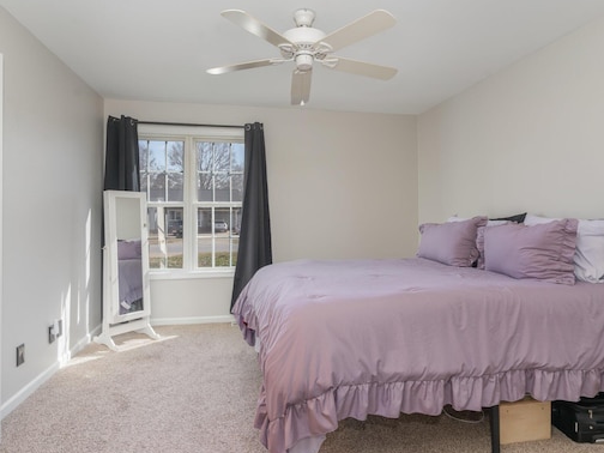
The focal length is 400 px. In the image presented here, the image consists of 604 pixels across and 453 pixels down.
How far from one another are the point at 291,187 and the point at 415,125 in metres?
1.78

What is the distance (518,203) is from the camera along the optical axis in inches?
129

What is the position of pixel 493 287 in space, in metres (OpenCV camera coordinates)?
(1.00, 0.32, 2.09)

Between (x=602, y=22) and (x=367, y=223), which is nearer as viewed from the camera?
(x=602, y=22)

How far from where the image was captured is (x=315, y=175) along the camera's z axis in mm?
4768

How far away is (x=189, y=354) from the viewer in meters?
3.56

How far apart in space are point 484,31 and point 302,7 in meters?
1.31

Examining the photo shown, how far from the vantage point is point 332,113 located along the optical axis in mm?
4782

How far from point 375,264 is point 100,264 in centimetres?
289

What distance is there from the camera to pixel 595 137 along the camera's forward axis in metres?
2.56

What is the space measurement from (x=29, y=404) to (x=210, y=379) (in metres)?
1.15

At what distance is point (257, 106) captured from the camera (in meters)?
4.57

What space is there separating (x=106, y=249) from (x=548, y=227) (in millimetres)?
3724

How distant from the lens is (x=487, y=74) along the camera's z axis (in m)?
3.54

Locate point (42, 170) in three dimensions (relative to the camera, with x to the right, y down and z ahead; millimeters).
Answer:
(-1943, -419, 3000)

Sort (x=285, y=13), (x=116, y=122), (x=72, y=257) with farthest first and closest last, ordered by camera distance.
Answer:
(x=116, y=122) → (x=72, y=257) → (x=285, y=13)

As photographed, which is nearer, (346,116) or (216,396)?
(216,396)

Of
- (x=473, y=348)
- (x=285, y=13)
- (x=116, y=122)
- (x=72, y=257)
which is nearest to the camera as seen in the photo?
(x=473, y=348)

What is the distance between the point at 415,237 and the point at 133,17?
3.83 metres

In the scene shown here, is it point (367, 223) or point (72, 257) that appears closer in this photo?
point (72, 257)

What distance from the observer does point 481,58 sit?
3174 millimetres

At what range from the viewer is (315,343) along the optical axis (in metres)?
1.73

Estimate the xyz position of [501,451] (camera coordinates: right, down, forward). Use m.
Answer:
(1.03, 1.16, 2.07)
